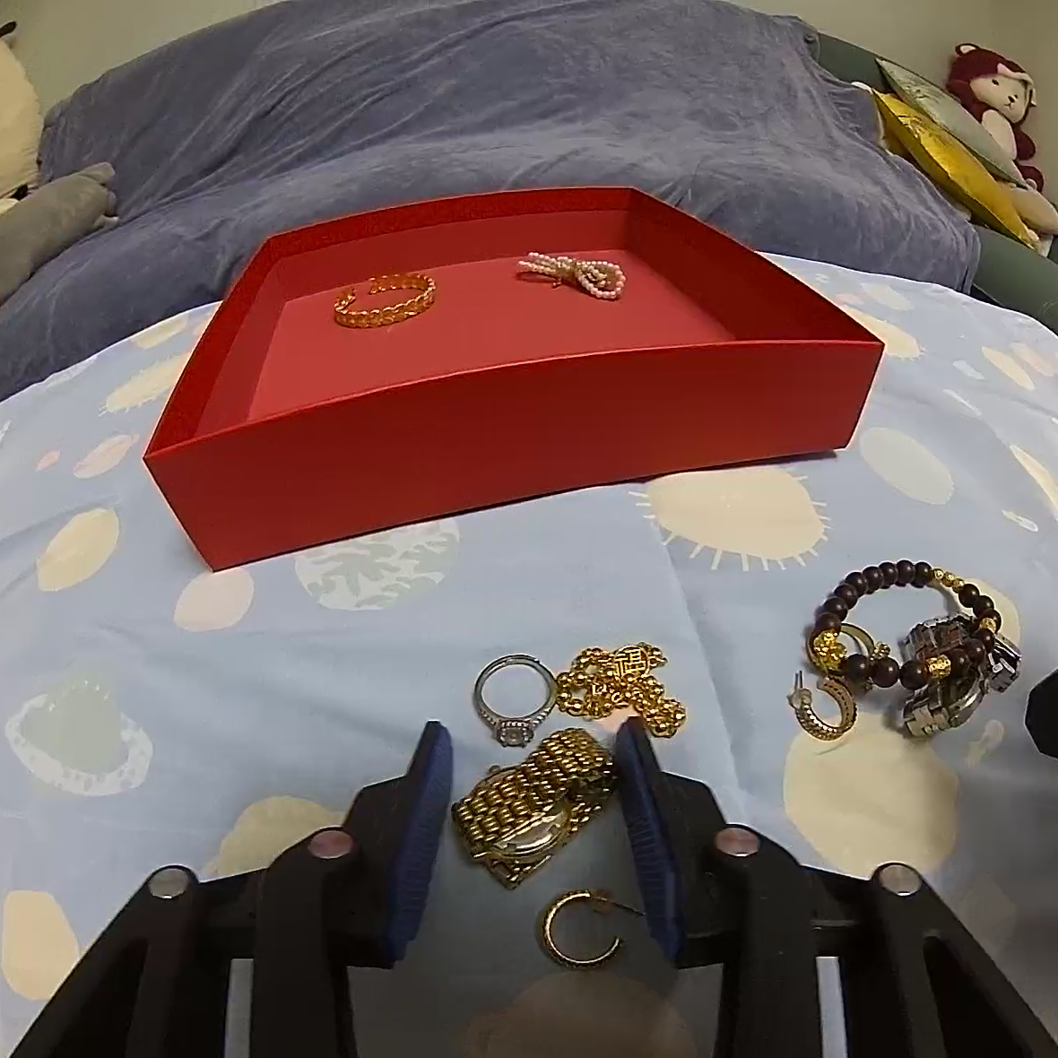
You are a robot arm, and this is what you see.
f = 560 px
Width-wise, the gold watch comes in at 21 millimeters.
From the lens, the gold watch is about 112 millimeters away.
